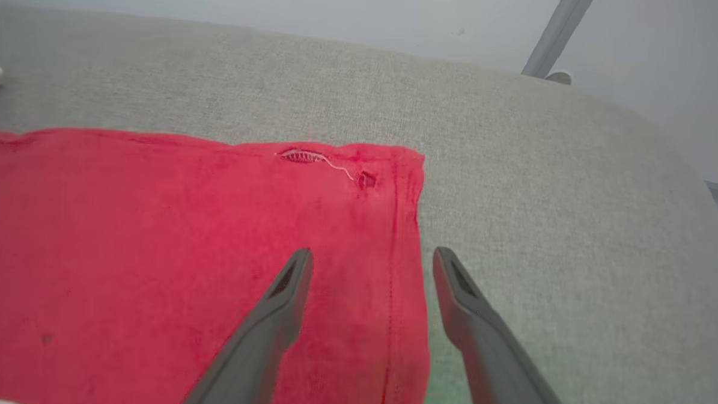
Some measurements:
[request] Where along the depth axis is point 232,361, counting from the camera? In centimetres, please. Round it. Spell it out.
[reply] six centimetres
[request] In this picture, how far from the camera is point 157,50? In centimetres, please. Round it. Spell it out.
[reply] twenty-three centimetres
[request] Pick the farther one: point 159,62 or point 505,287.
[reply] point 159,62
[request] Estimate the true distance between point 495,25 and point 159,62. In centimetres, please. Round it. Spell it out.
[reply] thirty-nine centimetres
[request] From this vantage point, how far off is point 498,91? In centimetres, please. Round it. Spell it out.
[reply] twenty-four centimetres
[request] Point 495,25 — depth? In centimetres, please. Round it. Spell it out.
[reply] thirty-eight centimetres
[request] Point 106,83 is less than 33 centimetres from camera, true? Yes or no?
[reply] yes
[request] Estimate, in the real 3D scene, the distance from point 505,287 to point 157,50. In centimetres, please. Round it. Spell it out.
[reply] thirty centimetres
